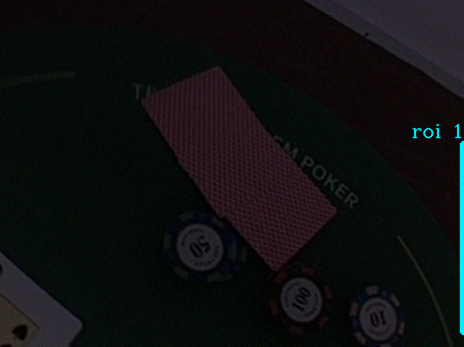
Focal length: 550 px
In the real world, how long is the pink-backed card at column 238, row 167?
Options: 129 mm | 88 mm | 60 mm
129 mm
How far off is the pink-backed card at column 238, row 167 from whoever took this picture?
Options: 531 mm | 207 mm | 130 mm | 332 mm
332 mm
